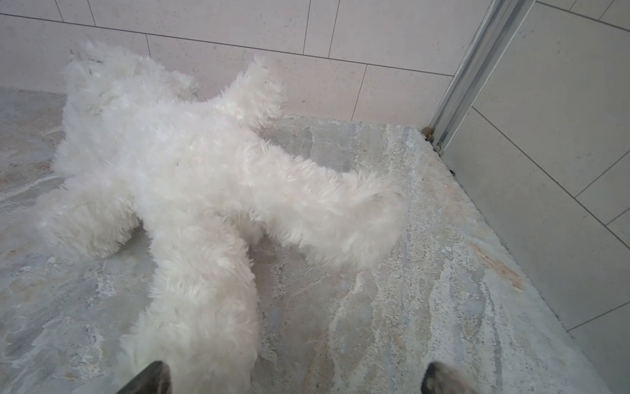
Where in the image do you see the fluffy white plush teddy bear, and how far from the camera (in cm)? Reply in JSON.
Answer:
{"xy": [190, 170], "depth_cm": 17.4}

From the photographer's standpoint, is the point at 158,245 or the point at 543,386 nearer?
the point at 158,245

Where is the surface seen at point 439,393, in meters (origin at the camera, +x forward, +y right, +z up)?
(0.076, 0.037, -0.055)

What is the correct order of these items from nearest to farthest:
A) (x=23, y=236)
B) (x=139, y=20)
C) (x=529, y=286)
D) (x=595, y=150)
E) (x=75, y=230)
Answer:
(x=75, y=230) < (x=23, y=236) < (x=529, y=286) < (x=595, y=150) < (x=139, y=20)

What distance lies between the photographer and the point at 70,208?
0.157 m

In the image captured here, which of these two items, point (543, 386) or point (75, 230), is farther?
point (543, 386)

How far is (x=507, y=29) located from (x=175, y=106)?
1.405ft

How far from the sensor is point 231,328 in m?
0.119

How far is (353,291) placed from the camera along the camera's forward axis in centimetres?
21.8

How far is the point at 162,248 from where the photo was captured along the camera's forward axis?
148mm

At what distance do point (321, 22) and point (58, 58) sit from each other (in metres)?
0.357

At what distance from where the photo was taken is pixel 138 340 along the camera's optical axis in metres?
0.110

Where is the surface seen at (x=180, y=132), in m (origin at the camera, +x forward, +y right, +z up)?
(0.185, -0.097, 0.042)

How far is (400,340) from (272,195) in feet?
0.460

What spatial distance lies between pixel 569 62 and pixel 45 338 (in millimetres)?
527

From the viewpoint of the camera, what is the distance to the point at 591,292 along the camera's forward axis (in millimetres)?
275

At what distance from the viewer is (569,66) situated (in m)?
0.329

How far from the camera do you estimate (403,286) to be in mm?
232
